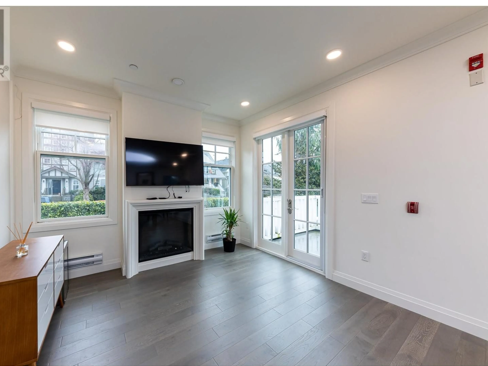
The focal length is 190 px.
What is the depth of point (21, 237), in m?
1.64
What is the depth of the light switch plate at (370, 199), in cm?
229.1
